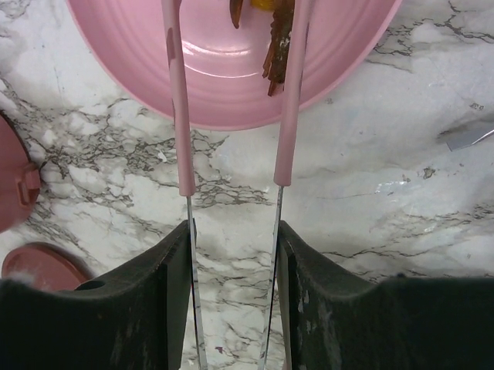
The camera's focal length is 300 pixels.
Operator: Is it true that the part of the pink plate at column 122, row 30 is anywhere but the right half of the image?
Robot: Yes
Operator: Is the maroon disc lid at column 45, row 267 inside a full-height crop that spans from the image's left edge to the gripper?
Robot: Yes
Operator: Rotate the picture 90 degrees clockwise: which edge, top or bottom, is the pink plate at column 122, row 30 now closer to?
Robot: Top
